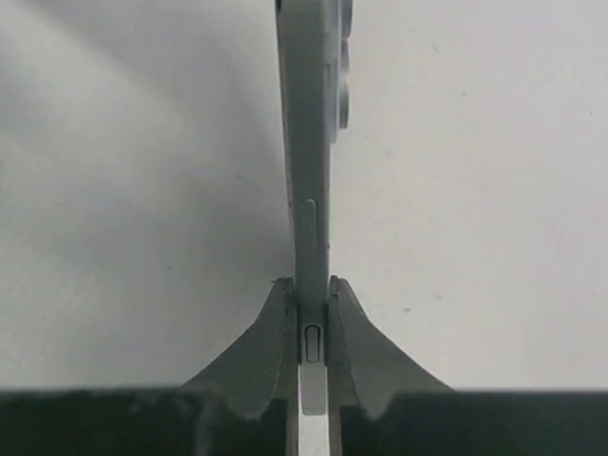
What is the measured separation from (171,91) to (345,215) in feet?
0.270

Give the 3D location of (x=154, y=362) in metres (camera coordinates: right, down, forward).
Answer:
(-0.053, 0.048, 0.191)

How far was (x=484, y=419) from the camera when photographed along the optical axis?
3.3 cm

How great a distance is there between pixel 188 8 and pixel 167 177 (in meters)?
0.065

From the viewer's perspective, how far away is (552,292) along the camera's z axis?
24.8 centimetres

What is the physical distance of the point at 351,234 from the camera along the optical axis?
21.8 cm

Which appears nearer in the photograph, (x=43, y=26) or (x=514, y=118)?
(x=43, y=26)

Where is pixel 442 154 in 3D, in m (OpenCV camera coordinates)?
(0.061, -0.033, 0.234)

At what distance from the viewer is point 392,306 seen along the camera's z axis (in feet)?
0.727

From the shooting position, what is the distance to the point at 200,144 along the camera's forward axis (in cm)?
20.1

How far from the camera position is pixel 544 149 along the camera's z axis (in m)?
0.252

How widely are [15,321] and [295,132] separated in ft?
0.456

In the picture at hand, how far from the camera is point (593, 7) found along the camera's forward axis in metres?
0.267

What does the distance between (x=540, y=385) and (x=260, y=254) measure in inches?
5.72

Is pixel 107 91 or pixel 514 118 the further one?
pixel 514 118

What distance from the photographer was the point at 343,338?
100mm

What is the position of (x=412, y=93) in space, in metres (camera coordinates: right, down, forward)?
(0.047, -0.058, 0.231)

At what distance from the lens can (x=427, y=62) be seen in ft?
0.768

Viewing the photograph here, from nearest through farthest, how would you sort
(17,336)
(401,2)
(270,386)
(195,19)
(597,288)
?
(270,386) → (17,336) → (195,19) → (401,2) → (597,288)

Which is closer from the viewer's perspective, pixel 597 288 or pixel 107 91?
pixel 107 91

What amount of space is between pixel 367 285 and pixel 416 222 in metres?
0.035

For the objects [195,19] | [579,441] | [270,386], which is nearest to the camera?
[579,441]

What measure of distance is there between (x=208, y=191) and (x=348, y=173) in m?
0.057
